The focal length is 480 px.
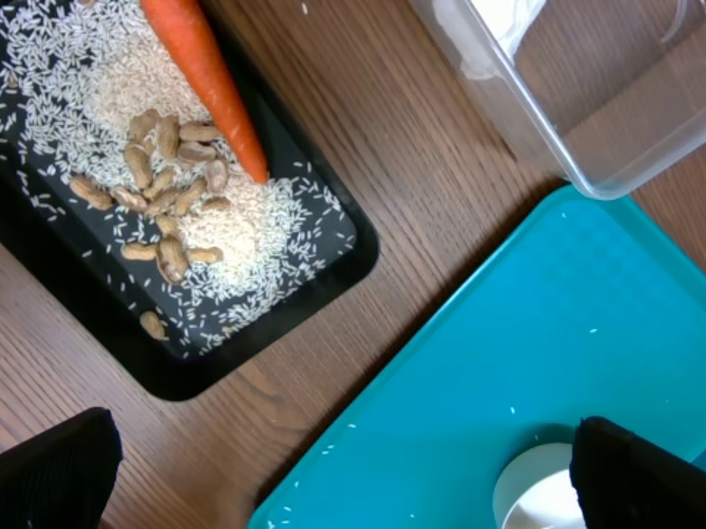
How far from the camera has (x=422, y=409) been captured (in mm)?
389

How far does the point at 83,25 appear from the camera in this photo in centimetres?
28.9

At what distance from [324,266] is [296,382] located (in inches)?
3.82

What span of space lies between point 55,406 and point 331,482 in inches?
8.89

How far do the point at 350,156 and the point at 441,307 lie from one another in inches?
5.14

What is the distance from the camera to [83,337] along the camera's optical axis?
13.58 inches

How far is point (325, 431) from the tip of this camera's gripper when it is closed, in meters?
0.300

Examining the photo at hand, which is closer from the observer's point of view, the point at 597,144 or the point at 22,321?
the point at 597,144

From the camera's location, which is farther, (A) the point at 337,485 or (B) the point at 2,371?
(A) the point at 337,485

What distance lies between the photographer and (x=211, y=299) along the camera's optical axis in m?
0.344

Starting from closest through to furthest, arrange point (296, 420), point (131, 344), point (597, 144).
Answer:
point (597, 144) < point (131, 344) < point (296, 420)

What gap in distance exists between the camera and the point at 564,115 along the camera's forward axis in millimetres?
335

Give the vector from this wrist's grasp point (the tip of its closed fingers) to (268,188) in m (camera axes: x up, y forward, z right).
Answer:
(0.086, 0.231, -0.056)

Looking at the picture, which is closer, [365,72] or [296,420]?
[365,72]

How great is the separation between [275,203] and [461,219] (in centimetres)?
13.4

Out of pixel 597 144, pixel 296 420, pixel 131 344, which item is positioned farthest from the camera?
pixel 296 420

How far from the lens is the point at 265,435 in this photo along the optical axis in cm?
38.3

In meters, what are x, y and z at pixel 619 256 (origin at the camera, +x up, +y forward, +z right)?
(0.006, 0.369, 0.206)

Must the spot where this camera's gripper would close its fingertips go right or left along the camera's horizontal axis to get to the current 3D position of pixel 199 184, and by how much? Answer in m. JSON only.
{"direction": "left", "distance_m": 0.100}

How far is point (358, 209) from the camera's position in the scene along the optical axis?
1.070 feet

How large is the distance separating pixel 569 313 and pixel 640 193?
0.342ft

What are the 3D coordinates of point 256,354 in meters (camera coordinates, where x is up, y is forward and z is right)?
(-0.065, 0.342, -0.069)

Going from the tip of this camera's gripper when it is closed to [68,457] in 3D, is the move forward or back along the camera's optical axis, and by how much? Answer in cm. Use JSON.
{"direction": "back", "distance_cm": 1.8}

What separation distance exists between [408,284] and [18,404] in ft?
1.009

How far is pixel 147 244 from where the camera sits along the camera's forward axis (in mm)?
329

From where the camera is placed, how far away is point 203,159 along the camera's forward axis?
31.4 cm

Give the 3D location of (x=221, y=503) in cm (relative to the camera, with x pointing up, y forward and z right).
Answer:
(-20.0, 39.6, -11.0)
